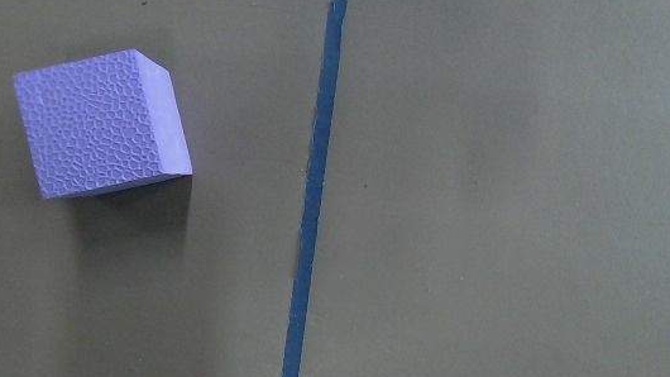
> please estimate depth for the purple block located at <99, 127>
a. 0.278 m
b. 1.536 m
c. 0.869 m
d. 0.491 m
a.
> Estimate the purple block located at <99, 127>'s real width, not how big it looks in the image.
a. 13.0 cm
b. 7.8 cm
b.
